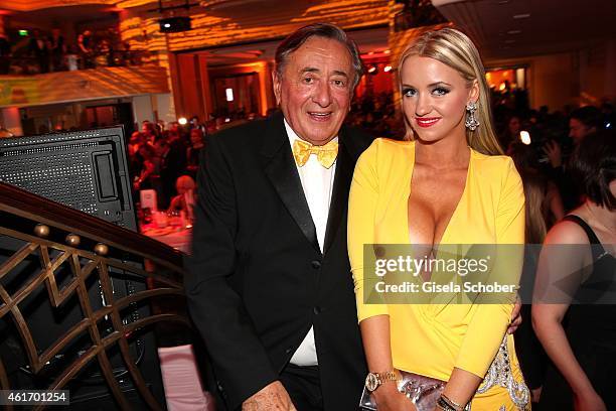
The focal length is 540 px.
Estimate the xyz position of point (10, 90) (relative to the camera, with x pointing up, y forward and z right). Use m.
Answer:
(3.16, 14.78, -8.15)

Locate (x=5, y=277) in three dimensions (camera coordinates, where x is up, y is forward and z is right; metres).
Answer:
(-0.28, 2.10, -1.18)

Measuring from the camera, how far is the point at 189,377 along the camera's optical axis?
9.14 ft

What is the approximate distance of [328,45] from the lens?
6.04ft

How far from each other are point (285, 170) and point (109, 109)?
17.3m

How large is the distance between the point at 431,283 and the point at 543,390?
1.41 m

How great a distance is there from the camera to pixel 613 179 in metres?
2.40

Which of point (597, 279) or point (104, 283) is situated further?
point (597, 279)

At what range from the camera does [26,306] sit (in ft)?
6.78

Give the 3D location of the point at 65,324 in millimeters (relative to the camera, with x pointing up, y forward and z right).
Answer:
(-479, 2166, -972)

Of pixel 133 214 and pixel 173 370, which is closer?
pixel 133 214

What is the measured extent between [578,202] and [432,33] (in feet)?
11.8

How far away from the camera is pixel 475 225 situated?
1548 millimetres

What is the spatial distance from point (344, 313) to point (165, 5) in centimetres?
1653

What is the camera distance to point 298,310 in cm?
180

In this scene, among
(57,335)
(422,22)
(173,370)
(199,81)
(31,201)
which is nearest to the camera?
(31,201)

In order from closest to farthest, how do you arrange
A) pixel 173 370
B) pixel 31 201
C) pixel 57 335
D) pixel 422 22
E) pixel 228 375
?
pixel 31 201, pixel 228 375, pixel 57 335, pixel 173 370, pixel 422 22

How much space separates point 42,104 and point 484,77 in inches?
662

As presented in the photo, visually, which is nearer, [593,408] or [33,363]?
[33,363]

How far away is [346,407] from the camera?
181cm

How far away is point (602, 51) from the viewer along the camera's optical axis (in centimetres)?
1602

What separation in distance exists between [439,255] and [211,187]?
0.77 metres

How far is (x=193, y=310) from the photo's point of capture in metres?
1.72
